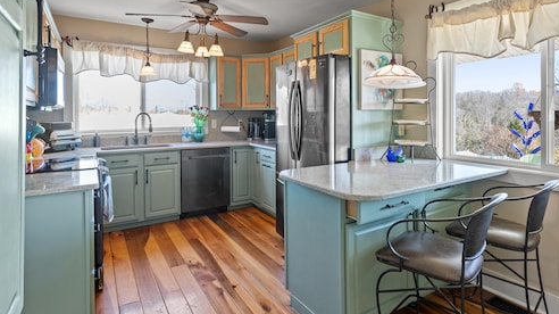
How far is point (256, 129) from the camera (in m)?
5.03
